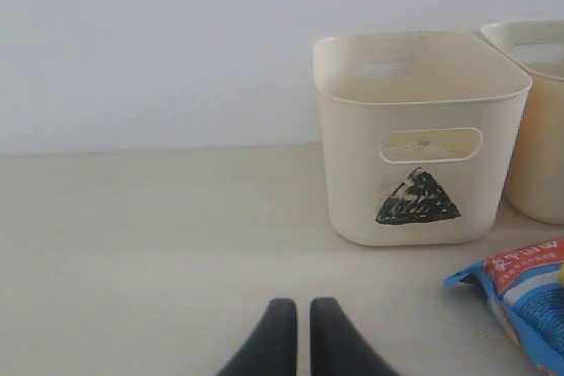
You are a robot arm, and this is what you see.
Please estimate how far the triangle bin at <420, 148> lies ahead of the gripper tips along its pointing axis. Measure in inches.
15.1in.

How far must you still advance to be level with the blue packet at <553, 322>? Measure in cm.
16.8cm.

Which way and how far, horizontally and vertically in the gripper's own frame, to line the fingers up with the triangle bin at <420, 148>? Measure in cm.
11.0cm right; 3.8cm down.

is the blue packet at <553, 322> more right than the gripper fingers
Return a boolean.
True

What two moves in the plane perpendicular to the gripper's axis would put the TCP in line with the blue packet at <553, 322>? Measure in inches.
5.9in right; 3.8in down.

